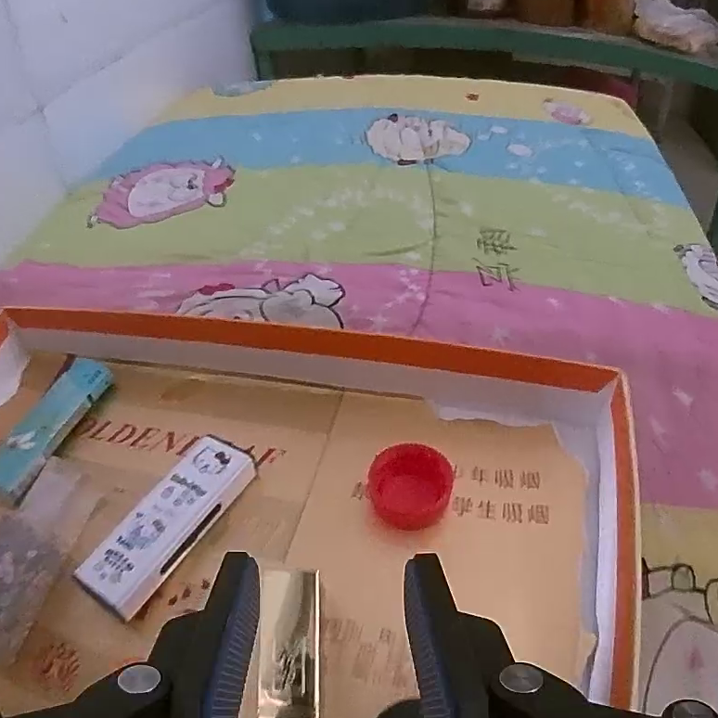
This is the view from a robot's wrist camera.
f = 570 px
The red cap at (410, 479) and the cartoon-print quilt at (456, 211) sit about 20.7 centimetres from each other.
